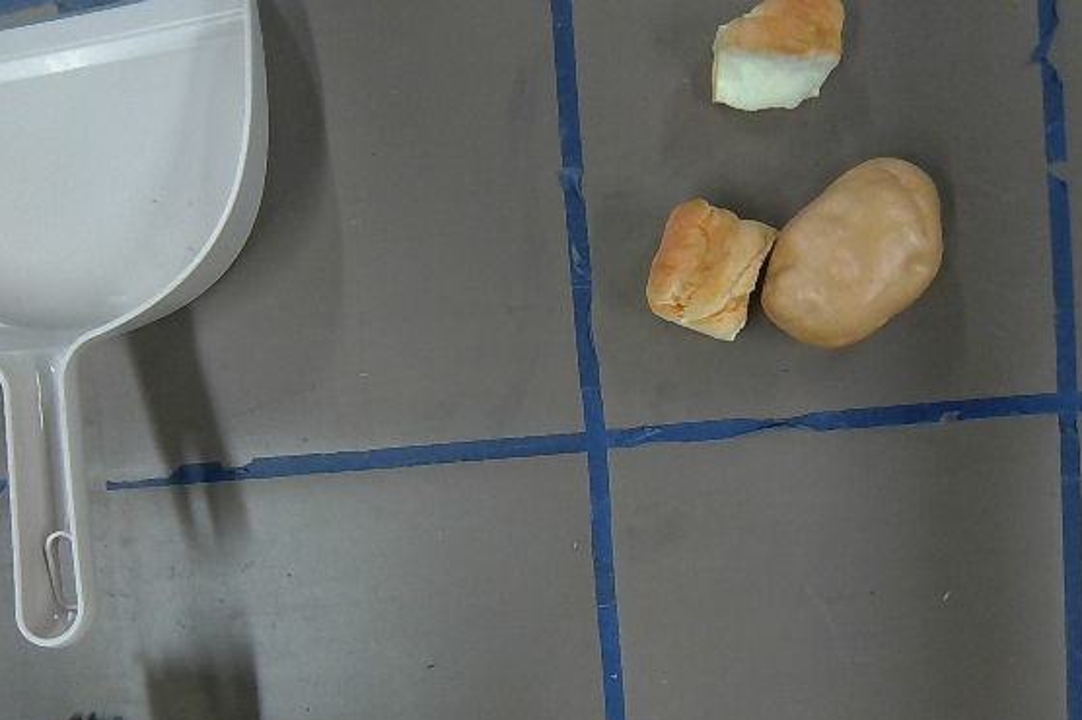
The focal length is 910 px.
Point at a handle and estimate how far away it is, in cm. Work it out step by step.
Position in the image: (41, 399)
Opposite edges: (31, 352), (60, 645)
Span in the image = √((60 − 31)² + (645 − 352)²) = 294 px
Real span ≈ 12.7 cm
Depth = focal length × real span / span in the image = 910 × 12.7 / 294 = 39.3 cm
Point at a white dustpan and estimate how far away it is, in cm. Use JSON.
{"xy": [88, 150], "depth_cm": 44.5}
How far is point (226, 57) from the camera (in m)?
0.439
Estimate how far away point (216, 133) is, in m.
0.443
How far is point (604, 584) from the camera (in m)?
0.461
